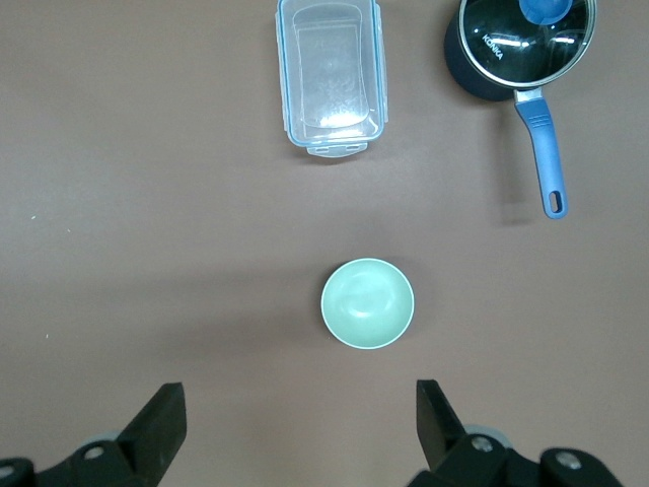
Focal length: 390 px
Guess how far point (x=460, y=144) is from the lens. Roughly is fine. 591 mm
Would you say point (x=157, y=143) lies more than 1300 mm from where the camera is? no
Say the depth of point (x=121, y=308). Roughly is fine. 627 mm
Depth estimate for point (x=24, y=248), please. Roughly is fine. 620 mm
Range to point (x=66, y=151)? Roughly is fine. 604 mm
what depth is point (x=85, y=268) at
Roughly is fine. 621 mm
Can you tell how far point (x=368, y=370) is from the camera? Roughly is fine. 630 mm
